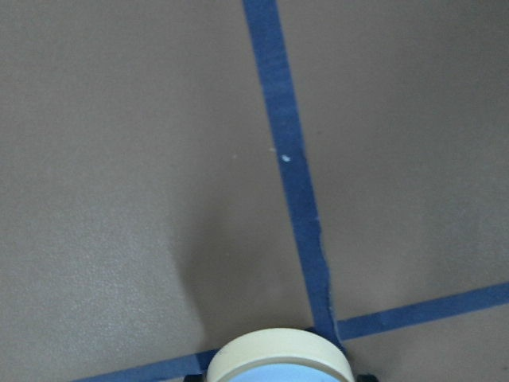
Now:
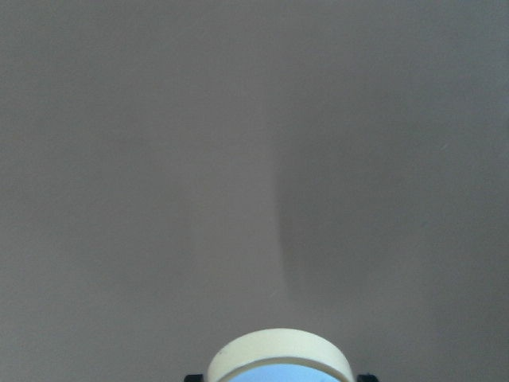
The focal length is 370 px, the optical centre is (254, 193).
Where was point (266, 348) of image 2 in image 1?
moved
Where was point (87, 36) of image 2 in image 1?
out of view
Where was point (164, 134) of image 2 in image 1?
out of view
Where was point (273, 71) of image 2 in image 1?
out of view
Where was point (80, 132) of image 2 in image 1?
out of view
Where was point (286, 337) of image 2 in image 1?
moved
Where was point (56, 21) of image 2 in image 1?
out of view
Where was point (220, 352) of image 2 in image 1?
moved
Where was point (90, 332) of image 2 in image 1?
out of view
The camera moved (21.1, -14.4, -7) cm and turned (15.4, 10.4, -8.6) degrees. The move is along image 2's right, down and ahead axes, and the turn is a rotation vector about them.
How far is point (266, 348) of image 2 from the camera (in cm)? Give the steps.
Same point in image 1: it moved, so can't triangulate
Depth by eye ~ 13.7 cm
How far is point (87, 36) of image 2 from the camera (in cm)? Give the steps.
Same point in image 1: out of view, so can't triangulate
Depth by eye ~ 20.7 cm
